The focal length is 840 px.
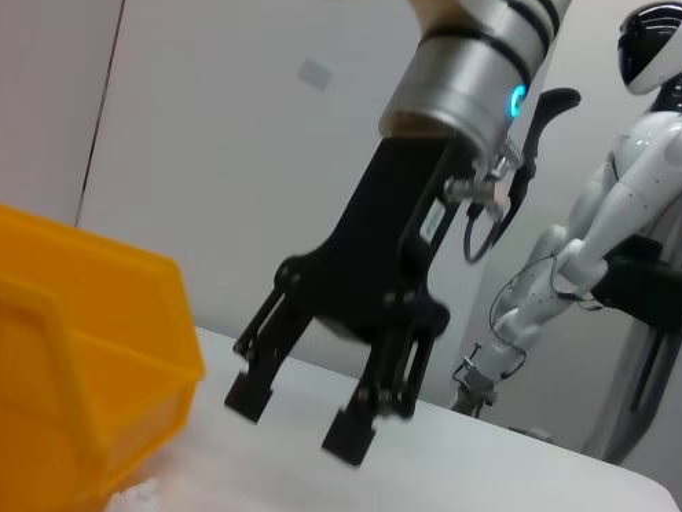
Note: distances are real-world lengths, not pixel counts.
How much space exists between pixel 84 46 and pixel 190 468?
1.424 feet

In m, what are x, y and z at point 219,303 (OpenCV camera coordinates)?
(-0.121, 0.047, 0.830)

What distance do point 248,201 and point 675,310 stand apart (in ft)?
4.507

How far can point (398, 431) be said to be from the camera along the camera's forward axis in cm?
67.3

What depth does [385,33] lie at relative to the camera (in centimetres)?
78.6

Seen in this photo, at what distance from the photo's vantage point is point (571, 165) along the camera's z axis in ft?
8.005

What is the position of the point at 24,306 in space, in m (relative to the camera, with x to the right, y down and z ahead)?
(-0.141, 0.022, 0.367)

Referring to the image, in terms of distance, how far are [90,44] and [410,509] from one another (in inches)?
19.95

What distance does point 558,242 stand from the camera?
210.7 centimetres

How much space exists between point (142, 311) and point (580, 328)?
6.791ft

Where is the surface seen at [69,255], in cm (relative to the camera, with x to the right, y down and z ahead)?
(-16.3, 0.0, 49.6)

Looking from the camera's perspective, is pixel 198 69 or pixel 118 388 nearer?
pixel 118 388

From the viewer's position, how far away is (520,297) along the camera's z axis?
1932 millimetres

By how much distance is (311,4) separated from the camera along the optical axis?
2.588 feet

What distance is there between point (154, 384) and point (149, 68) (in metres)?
0.422

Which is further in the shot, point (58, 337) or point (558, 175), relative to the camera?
point (558, 175)

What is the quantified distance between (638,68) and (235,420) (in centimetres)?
167.3

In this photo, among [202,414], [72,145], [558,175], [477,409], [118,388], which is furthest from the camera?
[558,175]

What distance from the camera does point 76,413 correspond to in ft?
1.229

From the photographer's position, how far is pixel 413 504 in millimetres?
548

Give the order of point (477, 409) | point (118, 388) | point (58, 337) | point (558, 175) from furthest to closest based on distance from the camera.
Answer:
point (558, 175), point (477, 409), point (118, 388), point (58, 337)

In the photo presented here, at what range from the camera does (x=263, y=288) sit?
0.823m
